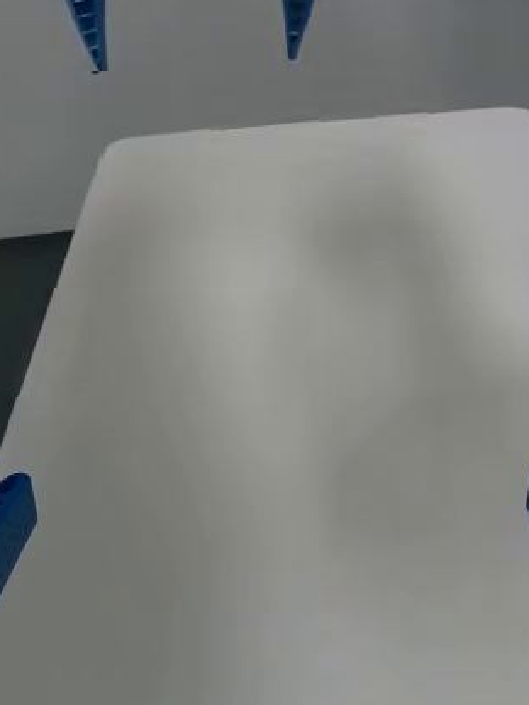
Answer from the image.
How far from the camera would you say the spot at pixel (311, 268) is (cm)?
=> approx. 69.2cm
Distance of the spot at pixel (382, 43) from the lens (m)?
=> approx. 1.658m
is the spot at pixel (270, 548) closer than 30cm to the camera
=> no
